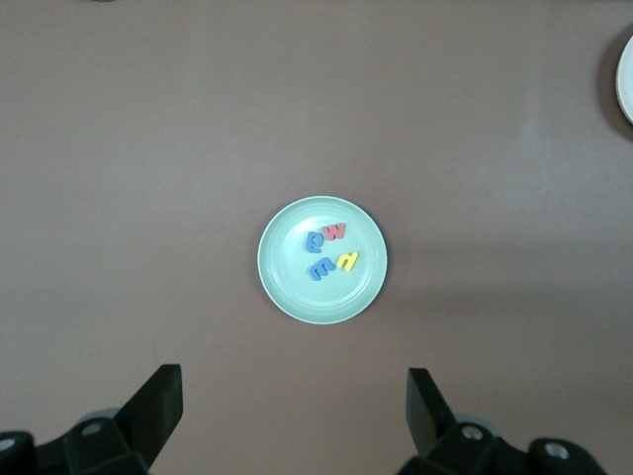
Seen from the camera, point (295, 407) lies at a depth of 63.8 cm.
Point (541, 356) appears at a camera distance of 61.8 cm.
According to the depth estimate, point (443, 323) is 61.9 cm from the camera.
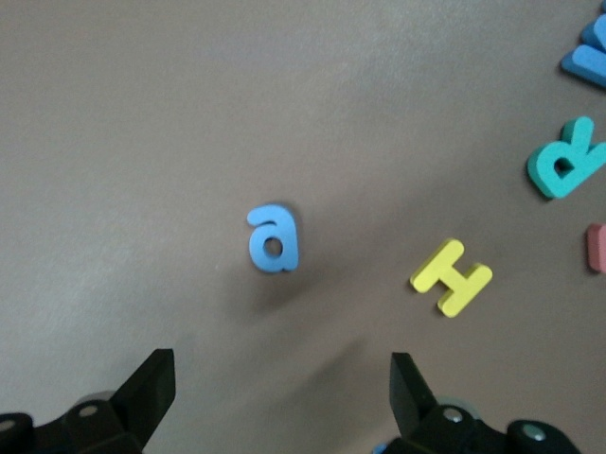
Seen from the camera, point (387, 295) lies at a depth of 19.3 cm.
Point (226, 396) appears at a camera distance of 20.2 cm.
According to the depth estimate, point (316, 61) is 17.3 cm from the camera.
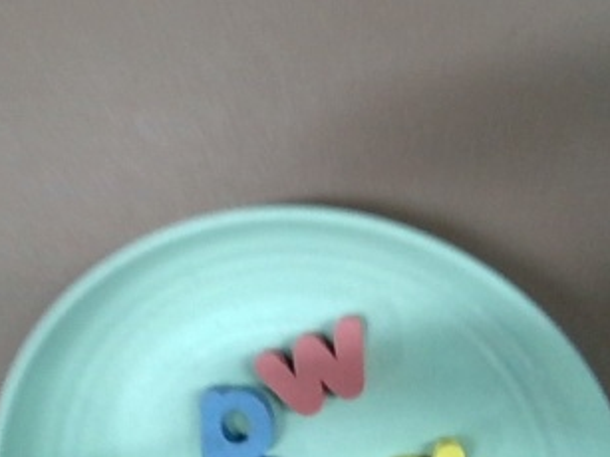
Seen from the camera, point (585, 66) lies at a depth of 23.2 cm.
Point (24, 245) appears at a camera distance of 25.7 cm.
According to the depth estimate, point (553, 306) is 24.1 cm from the camera.
